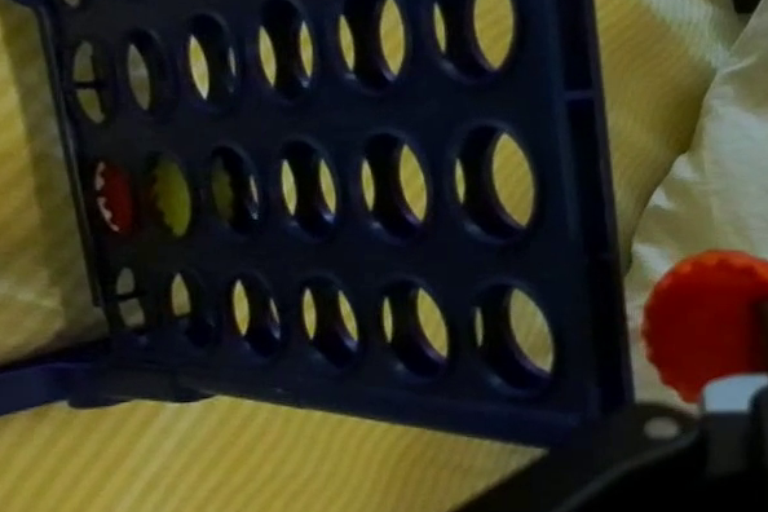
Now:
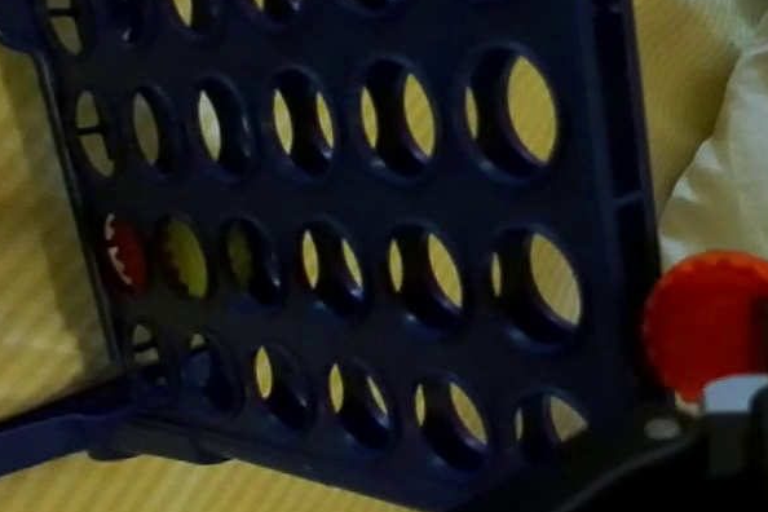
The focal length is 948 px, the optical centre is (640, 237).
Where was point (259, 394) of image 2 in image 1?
[236, 328]
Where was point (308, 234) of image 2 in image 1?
[286, 161]
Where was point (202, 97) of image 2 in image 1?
[192, 40]
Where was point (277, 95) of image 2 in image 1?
[262, 28]
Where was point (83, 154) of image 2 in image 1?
[78, 105]
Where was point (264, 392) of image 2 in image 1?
[241, 326]
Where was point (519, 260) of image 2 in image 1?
[481, 168]
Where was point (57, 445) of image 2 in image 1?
[39, 394]
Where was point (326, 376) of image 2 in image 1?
[299, 303]
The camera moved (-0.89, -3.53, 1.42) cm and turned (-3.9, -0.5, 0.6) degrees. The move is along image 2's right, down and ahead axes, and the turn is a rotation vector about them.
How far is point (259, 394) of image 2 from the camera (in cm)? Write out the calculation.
In image 1: (236, 328)
Lens distortion: small
Corrected for the turn = (236, 328) rotated by (3.9, 0.5, -0.6) degrees = (248, 267)
Parallax in y = 267 - 394 = -127 px
Pixels from centre = 267 - 237 = 30 px
Depth = (focal length × move down - pixels from centre × move ahead) / parallax = (948 × (-3.53) - 30 × 1.42) / (-127) = (-3346.44 - 42.6) / (-127) = -3389.04 / (-127) = 26.7 cm
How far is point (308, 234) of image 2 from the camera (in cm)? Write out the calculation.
In image 1: (286, 161)
Lens distortion: small
Corrected for the turn = (286, 161) rotated by (3.9, 0.5, -0.6) degrees = (292, 100)
Parallax in y = 100 - 234 = -134 px
Pixels from centre = 100 - 237 = -137 px
Depth = (focal length × move down - pixels from centre × move ahead) / parallax = (948 × (-3.53) - (-137) × 1.42) / (-134) = (-3346.44 - (-194.54)) / (-134) = -3151.9 / (-134) = 23.5 cm
